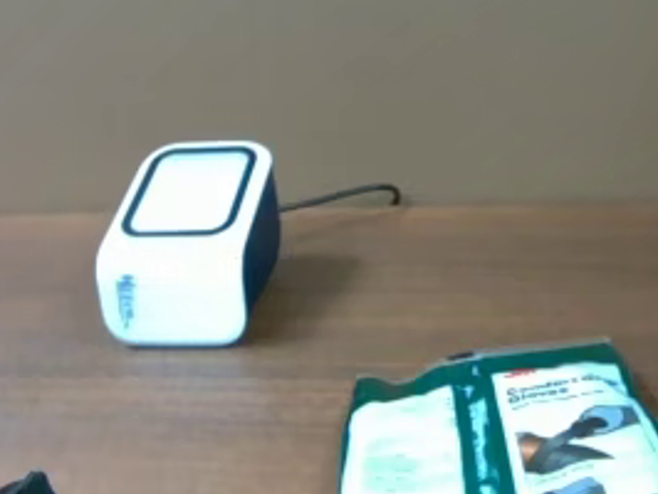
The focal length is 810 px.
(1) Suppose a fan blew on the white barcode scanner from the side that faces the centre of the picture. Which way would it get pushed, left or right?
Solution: Left.
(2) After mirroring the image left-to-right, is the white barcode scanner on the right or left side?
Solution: Right.
